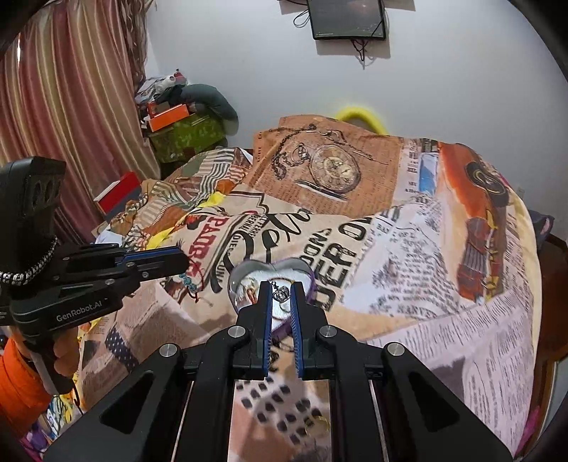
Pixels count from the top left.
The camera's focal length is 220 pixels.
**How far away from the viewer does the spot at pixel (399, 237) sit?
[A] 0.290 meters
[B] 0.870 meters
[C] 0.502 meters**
[A] 0.290 meters

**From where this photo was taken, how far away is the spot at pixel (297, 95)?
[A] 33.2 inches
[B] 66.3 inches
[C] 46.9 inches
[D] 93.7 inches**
[C] 46.9 inches

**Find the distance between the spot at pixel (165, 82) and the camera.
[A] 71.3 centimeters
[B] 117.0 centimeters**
[B] 117.0 centimeters

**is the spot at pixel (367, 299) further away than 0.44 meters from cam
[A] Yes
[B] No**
[B] No

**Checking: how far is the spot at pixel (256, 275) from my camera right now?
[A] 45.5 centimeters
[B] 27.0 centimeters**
[B] 27.0 centimeters

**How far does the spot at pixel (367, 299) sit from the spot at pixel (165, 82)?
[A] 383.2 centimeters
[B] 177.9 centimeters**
[B] 177.9 centimeters

